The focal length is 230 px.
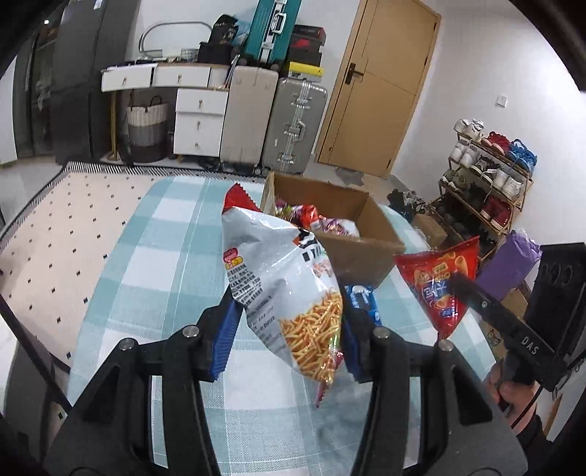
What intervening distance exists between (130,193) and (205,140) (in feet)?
2.636

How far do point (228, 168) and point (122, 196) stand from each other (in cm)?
101.0

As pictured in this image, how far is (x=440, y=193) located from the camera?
2118 millimetres

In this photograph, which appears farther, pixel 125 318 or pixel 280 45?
pixel 280 45

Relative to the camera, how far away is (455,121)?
1969mm

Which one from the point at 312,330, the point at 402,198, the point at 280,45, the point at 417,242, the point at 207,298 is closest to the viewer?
the point at 312,330

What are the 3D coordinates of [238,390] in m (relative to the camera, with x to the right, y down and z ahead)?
(-0.055, 0.187, 0.219)

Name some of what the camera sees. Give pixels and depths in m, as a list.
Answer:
- white bag (282, 278): 0.101 m
- table (164, 234): 0.389 m

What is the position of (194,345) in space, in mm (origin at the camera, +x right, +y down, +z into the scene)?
(-33, 41, 70)

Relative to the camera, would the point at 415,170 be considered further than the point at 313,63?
Yes

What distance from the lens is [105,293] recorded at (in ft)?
0.828

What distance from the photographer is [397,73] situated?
2186 millimetres

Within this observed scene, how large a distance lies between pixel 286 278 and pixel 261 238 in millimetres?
26

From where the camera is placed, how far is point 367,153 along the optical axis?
2.933m

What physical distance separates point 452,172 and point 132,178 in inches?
123.13

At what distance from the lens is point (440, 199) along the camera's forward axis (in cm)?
211.4

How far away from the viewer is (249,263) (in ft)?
0.364

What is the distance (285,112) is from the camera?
1782 millimetres
